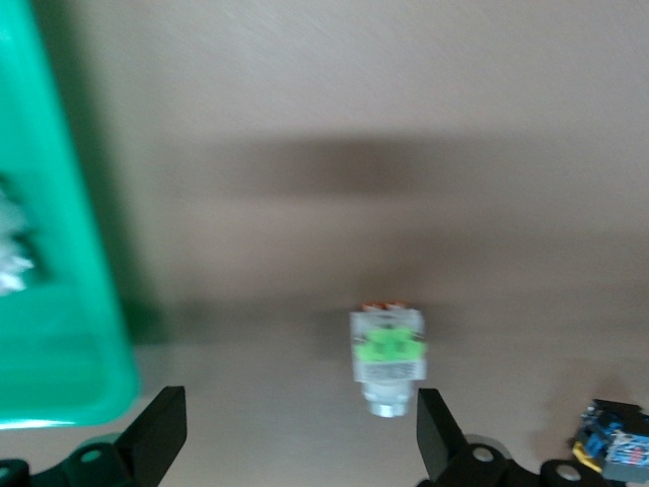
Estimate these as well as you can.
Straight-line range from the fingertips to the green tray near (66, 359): 18.5 cm.
